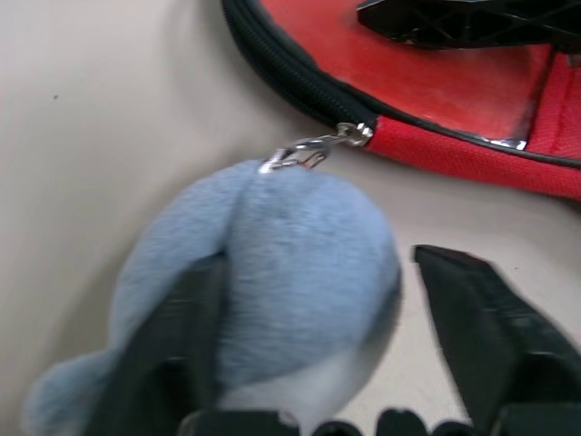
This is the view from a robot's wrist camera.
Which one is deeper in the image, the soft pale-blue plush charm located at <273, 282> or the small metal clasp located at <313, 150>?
The small metal clasp
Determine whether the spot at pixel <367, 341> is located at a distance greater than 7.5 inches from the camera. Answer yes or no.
No
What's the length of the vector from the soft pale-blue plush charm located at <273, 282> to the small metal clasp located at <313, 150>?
2.5 inches
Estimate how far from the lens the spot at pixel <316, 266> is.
3.3 inches
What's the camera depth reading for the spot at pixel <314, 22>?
5.6 inches
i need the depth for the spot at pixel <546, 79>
6.1 inches
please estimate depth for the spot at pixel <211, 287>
3.1 inches
